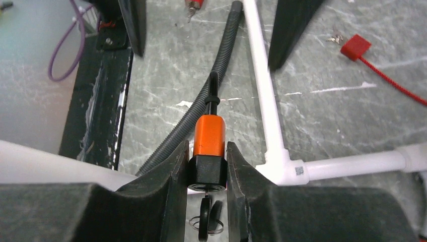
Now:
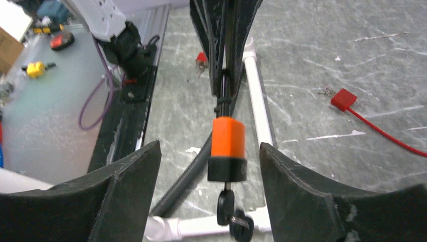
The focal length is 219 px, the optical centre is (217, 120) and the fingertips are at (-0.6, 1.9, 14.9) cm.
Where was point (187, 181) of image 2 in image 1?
[178, 138]
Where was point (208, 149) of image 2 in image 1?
[201, 104]
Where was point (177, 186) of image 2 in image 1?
[167, 143]
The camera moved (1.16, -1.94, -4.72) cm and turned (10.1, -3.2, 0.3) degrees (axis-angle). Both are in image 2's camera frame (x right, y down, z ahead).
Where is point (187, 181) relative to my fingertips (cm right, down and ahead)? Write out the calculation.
Same point in image 1: (178, 138)
Lens distortion: small
With the camera's turn undone = (178, 138) rotated by (-10.1, 3.2, -0.3) degrees = (190, 178)
Parallax in x = 190 - 187 = 3 px, too small to triangulate
Depth by eye ≈ 39.2 cm
Right of the camera = (x - centre x) * depth / focal length = (187 - 217) * 39.2 / 219 = -5.4 cm
Down from the camera = (y - centre y) * depth / focal length = (181 - 120) * 39.2 / 219 = 10.9 cm
Offset = (right, down, depth) - fingertips = (-5.4, 10.9, 39.2) - (-0.6, 1.9, 14.9) = (-4.8, 9.0, 24.3) cm
Between the fingers? no
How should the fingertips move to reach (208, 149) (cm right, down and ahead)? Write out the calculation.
Same point in image 1: (201, 104)
Lens distortion: small
With the camera's turn undone = (201, 104) rotated by (-10.1, 3.2, -0.3) degrees = (213, 143)
Parallax in y = 143 - 149 = -6 px, too small to triangulate
Depth by eye ≈ 41.2 cm
Right of the camera = (x - centre x) * depth / focal length = (208 - 217) * 41.2 / 219 = -1.7 cm
Down from the camera = (y - centre y) * depth / focal length = (149 - 120) * 41.2 / 219 = 5.5 cm
Offset = (right, down, depth) - fingertips = (-1.7, 5.5, 41.2) - (-0.6, 1.9, 14.9) = (-1.1, 3.6, 26.3) cm
Between the fingers? no
